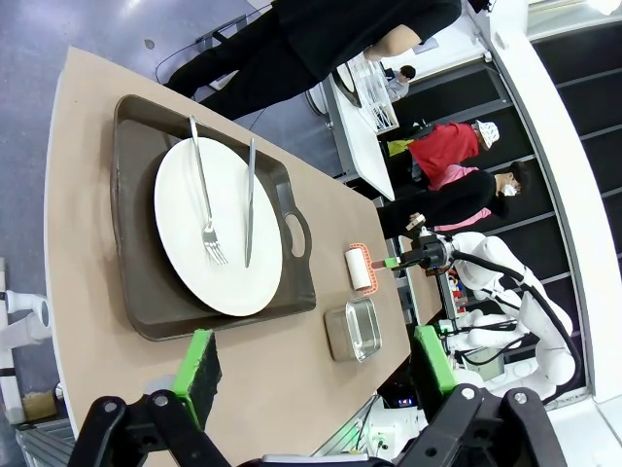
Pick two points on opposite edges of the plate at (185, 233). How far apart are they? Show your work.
Physical size ≈ 25.1 cm
Edge pixels: (177, 144), (260, 311)
Size in pixels = √((260 - 177)² + (311 - 144)²) = 186 px
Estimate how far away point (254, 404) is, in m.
0.445
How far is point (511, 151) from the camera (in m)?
3.815
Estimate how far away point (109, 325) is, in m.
0.299
